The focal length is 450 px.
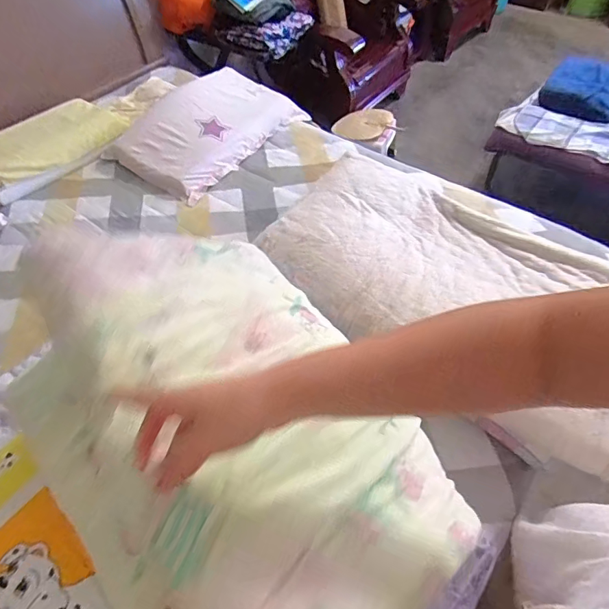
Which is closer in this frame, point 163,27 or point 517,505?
point 517,505

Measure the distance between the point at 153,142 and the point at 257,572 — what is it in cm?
148.8

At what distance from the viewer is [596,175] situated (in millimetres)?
1754

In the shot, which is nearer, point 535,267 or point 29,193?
point 535,267

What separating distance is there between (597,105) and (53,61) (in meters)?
2.296

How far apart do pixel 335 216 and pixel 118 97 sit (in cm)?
117.3

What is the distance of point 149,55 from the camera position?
6.410 feet

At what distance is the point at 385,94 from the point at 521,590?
7.925ft

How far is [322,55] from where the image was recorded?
2139mm

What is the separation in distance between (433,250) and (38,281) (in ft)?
3.567

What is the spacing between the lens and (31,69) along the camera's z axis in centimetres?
187.6

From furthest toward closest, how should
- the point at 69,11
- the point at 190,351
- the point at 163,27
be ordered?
the point at 163,27
the point at 69,11
the point at 190,351

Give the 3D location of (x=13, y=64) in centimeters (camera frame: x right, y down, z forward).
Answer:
(-120.1, -98.9, 185.0)

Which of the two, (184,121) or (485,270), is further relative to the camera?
(184,121)

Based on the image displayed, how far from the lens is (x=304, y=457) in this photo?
0.441 metres

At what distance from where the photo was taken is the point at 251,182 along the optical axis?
151.2 centimetres

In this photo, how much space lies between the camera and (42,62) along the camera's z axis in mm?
1869

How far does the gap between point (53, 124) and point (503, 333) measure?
1.763 meters

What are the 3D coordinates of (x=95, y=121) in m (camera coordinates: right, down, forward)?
(-0.736, -0.647, 1.581)

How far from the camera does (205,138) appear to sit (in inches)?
60.17

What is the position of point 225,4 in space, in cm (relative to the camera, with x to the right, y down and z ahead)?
(-32.1, -121.4, 181.4)

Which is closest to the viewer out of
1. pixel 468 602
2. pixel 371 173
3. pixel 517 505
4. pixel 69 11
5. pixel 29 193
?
pixel 468 602

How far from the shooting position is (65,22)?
1.785 meters
